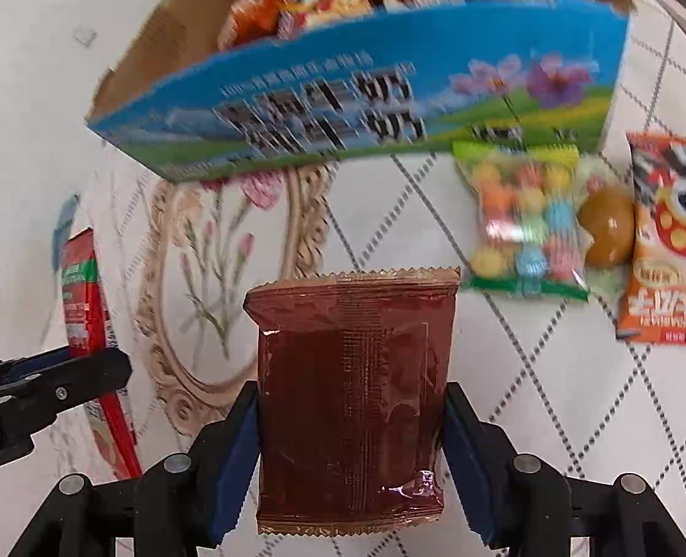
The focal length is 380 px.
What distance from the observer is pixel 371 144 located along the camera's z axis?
25.1 centimetres

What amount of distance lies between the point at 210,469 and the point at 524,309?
0.18 m

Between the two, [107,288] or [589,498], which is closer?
[589,498]

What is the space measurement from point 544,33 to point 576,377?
178 mm

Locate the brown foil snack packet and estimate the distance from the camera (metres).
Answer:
(351, 404), 0.111 metres

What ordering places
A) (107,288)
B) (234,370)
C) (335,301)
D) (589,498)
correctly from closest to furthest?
(589,498), (335,301), (234,370), (107,288)

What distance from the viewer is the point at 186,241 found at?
0.34 m

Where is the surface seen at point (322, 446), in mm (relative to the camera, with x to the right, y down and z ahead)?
(-7, 52, 111)

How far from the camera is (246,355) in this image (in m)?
0.28

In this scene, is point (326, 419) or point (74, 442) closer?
point (326, 419)

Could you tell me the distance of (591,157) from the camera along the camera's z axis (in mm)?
202

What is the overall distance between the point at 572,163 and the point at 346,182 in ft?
0.52

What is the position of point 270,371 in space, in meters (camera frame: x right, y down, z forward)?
(-0.022, 0.028, 0.113)

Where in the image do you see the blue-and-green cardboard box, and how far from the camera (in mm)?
(354, 103), 207 mm

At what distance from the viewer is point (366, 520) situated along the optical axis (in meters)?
0.11

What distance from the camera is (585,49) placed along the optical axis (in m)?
0.12

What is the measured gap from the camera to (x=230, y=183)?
0.33 metres

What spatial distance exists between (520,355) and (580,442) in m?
0.07

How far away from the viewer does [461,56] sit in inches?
6.10
